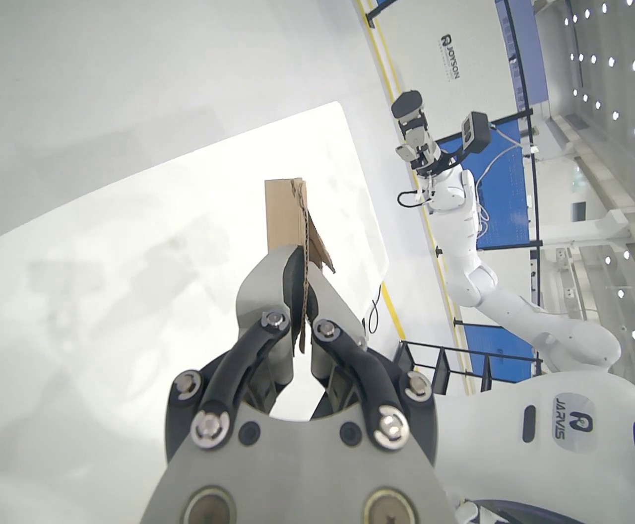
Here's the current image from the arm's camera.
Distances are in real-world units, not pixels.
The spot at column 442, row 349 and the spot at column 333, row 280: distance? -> 77.4 inches
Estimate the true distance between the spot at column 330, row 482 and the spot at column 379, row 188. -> 96.1 inches
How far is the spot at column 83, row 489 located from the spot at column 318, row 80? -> 82.4 inches
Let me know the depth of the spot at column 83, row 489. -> 9.4 inches
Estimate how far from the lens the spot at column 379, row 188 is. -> 88.4 inches
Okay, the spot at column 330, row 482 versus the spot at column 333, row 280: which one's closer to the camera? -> the spot at column 330, row 482
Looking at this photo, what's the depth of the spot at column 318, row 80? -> 62.8 inches
